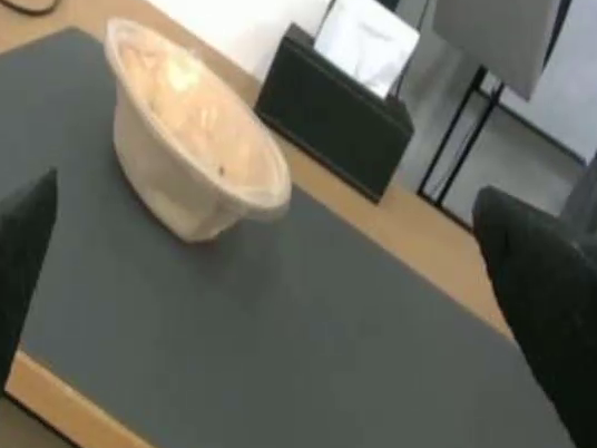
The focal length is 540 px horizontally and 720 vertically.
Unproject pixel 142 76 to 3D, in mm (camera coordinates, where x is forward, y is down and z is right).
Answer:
(478, -101, -143)

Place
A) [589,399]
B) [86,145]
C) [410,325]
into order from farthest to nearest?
[410,325], [86,145], [589,399]

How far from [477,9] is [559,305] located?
2060 millimetres

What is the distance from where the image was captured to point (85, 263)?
340 millimetres

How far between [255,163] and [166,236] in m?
0.094

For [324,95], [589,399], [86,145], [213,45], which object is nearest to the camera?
[589,399]

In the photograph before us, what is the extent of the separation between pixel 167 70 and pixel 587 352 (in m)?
0.457

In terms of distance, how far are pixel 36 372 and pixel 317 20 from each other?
67.2cm

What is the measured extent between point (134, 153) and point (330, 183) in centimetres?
35.1

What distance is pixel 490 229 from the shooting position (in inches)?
4.78

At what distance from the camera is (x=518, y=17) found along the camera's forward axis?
186.0 cm

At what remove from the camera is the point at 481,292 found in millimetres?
735

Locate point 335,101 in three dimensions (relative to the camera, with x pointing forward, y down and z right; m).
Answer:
(0.720, -0.120, 0.045)

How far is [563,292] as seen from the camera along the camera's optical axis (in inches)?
4.01

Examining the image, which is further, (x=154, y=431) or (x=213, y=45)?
(x=213, y=45)

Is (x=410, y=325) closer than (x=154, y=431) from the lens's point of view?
No

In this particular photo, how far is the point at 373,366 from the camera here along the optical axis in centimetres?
45.6

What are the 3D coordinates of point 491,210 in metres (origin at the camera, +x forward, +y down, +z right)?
(0.121, -0.002, 0.040)

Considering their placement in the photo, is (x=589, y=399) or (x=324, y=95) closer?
(x=589, y=399)

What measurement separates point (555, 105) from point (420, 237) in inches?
92.22

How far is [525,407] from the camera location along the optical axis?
0.558 m

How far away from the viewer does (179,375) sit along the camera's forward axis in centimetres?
32.6

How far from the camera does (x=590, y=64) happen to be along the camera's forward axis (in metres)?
2.728
